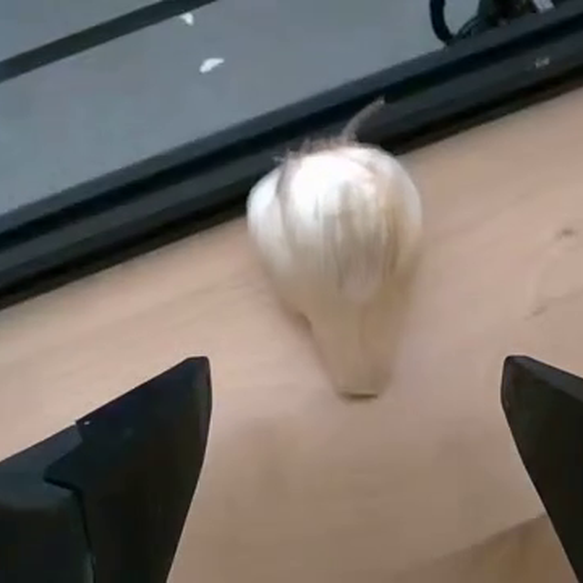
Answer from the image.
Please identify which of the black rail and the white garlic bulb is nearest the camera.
The white garlic bulb
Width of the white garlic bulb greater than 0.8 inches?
Yes
